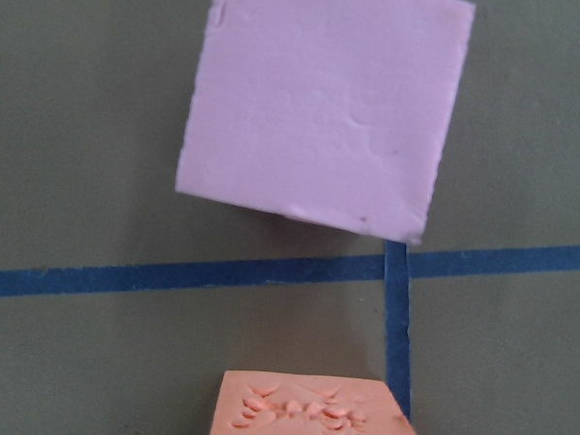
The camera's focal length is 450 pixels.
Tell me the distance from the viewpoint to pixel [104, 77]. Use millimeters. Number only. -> 160
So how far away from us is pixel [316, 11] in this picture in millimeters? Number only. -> 106
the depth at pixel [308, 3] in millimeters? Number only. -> 105
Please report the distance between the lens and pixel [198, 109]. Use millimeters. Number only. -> 106
